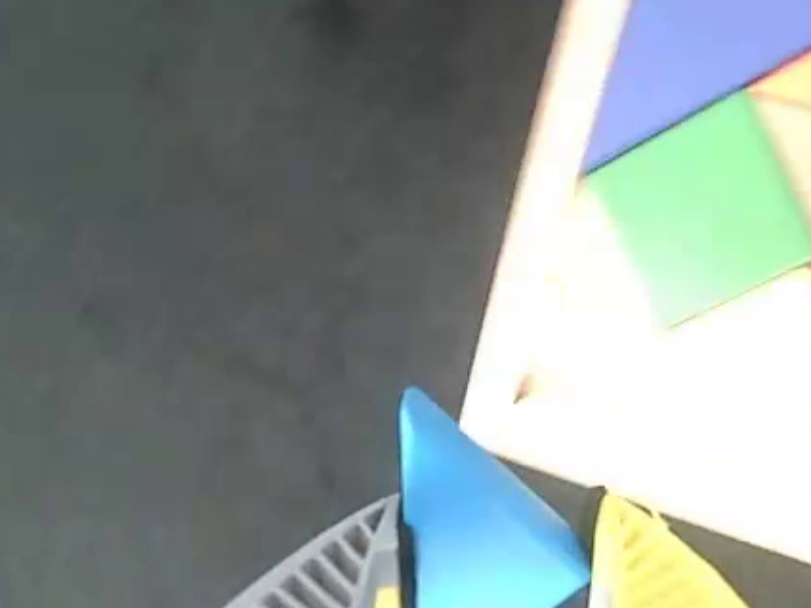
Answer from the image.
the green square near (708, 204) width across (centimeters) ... 3.4
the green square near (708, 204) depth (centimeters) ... 17.3
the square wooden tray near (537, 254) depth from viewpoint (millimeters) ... 188
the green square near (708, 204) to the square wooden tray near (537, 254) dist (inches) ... 1.5
